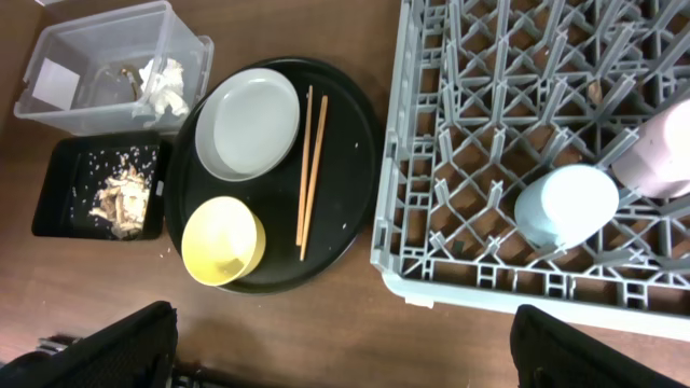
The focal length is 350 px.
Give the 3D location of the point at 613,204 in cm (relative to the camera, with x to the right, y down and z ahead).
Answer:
(22.4, 0.9, 28.5)

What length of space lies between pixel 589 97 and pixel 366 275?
33.1 centimetres

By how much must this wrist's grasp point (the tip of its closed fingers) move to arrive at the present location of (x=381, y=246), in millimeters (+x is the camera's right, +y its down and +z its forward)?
(40, 19, 261)

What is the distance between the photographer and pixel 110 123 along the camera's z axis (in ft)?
1.936

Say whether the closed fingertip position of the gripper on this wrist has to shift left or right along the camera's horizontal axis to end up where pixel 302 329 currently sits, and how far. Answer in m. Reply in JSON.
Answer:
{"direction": "left", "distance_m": 0.051}

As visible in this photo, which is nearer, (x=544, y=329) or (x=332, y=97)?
(x=544, y=329)

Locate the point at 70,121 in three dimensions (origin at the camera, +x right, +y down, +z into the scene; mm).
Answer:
(-462, -123, 590)

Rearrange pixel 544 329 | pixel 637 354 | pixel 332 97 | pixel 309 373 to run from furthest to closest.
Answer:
pixel 332 97, pixel 309 373, pixel 637 354, pixel 544 329

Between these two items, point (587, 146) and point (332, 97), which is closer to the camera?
point (587, 146)

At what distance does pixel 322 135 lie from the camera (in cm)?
51.2

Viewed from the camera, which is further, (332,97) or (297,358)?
(332,97)

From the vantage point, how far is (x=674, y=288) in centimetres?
32.7

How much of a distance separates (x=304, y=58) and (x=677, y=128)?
441mm

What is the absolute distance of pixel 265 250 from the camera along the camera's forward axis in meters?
0.497

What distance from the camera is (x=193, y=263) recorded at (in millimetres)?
489

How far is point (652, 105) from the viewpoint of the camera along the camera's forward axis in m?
0.374

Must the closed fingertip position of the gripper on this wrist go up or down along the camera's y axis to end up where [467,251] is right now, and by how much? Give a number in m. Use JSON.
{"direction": "down", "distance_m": 0.033}

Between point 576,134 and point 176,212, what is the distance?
0.561 metres

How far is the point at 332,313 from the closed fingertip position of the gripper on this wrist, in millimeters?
373

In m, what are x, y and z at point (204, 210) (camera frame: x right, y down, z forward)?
(-0.196, 0.025, 0.498)

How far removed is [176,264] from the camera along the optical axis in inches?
21.52

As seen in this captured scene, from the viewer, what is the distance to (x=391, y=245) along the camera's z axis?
42.6 centimetres

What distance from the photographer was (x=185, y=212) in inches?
22.07

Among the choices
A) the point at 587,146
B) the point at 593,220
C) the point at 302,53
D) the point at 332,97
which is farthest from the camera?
the point at 302,53

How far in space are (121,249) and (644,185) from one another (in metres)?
0.721

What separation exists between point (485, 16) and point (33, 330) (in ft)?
2.907

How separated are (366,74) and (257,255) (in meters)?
0.305
